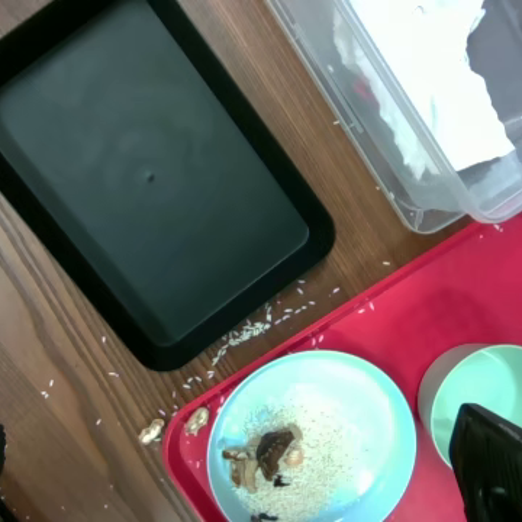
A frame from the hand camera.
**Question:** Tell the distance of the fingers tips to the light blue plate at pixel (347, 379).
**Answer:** Looks like 35.1 cm.

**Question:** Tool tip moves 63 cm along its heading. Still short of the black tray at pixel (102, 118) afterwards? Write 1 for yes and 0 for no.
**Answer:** 0

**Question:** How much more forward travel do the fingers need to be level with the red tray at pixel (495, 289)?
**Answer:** 30.8 cm ahead.

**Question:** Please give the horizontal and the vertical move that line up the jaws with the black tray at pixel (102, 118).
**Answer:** Slide 10.4 cm to the left and 0.8 cm up.

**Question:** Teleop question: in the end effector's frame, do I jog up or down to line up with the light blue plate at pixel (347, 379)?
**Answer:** In the end effector's frame, the vertical direction toward the light blue plate at pixel (347, 379) is down.

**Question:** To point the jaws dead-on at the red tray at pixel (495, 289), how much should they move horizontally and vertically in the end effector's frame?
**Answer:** Aligning the claw with the red tray at pixel (495, 289) in the gripper frame takes 24.8 cm to the right and 14.1 cm down.

